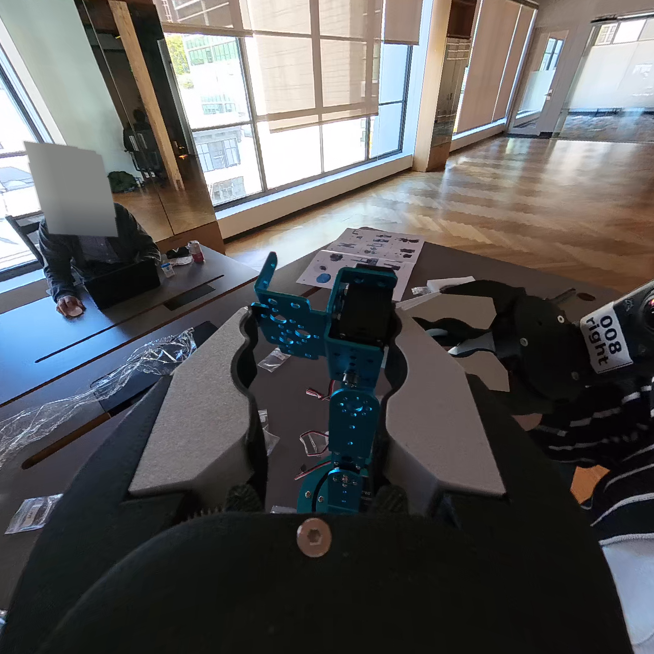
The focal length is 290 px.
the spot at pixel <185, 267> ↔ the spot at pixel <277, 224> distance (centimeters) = 263
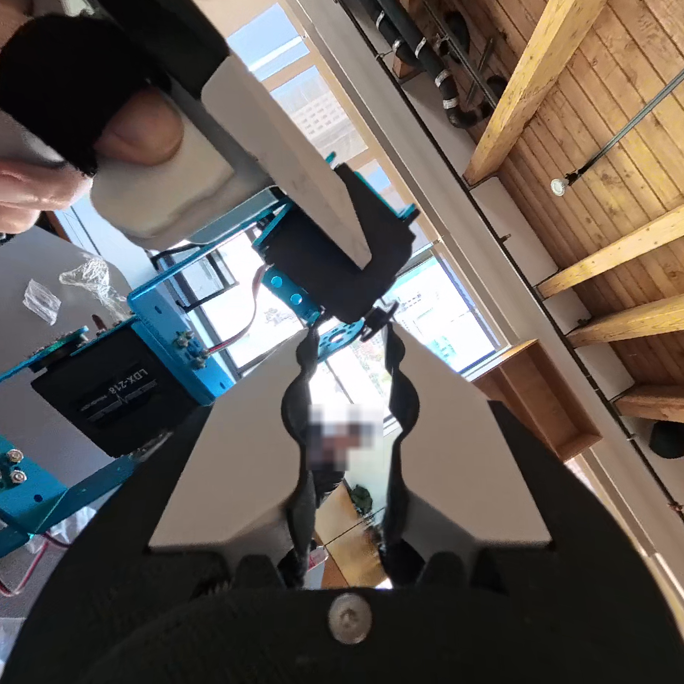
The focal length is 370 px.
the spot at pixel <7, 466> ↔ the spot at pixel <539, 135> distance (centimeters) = 349
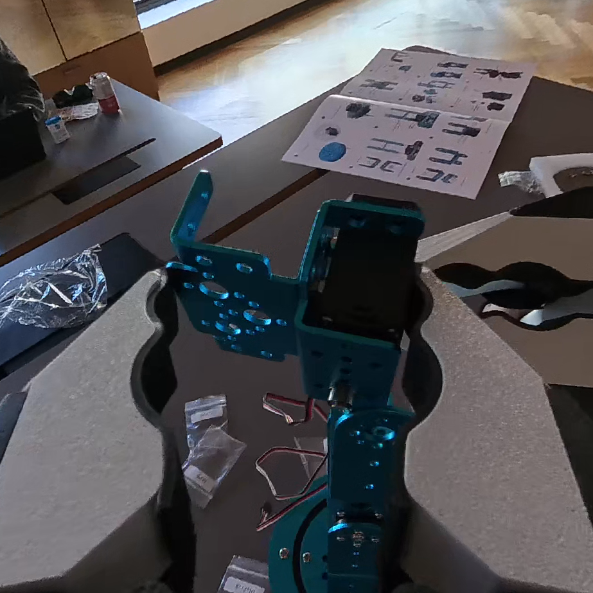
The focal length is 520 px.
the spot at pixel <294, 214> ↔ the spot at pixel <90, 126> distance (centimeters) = 138
